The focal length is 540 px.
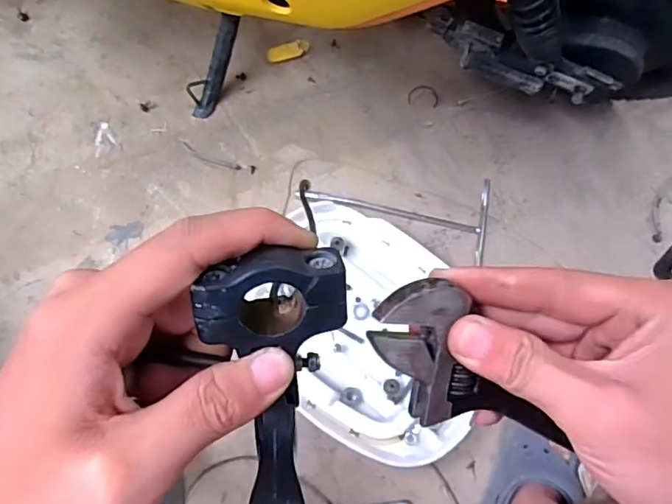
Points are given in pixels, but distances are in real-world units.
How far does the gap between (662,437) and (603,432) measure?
16 millimetres

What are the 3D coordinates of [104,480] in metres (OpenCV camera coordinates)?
(-0.064, 0.063, 0.149)

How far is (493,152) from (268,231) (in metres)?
0.74

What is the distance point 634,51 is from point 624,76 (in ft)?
0.10

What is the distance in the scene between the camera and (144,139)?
0.84 metres

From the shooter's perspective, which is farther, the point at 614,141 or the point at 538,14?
the point at 614,141

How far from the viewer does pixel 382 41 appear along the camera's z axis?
3.001ft

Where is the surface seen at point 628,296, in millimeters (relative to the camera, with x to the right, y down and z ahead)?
(104, 16, 191)

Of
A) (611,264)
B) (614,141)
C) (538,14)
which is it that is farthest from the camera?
(614,141)

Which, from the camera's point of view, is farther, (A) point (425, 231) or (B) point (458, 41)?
(A) point (425, 231)

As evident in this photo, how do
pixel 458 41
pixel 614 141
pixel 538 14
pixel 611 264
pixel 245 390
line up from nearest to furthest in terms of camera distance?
pixel 245 390 < pixel 538 14 < pixel 458 41 < pixel 611 264 < pixel 614 141

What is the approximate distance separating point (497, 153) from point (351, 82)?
26.4cm

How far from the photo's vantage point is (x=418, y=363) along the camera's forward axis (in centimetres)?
20.5

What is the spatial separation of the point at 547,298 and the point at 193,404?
0.13 meters

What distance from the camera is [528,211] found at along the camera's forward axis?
0.80m

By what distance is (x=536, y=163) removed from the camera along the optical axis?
0.84 meters

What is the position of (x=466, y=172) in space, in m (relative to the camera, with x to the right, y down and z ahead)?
(0.200, -0.121, 0.824)

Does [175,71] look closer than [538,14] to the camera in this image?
No

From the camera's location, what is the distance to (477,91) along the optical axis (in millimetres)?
876

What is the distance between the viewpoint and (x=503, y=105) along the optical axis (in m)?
0.88

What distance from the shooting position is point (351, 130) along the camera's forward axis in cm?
85.6

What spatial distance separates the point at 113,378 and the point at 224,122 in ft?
2.42

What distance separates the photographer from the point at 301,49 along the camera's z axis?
895 mm
